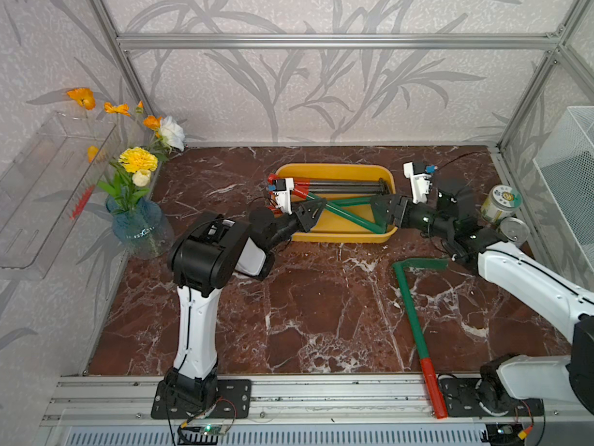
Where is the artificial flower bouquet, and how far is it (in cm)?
(139, 158), 77.2 cm
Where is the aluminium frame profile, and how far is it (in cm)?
(127, 42), 95.0 cm
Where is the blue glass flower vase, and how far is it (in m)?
(141, 228), 0.884 m
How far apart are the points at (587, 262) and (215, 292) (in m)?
0.74
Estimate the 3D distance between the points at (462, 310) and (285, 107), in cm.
77.8
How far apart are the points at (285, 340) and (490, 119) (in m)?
0.95
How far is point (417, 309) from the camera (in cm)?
87.7
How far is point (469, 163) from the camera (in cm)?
119.1
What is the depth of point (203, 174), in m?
1.16
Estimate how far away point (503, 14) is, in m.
0.93
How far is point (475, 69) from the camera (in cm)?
106.2
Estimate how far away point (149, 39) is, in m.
0.95
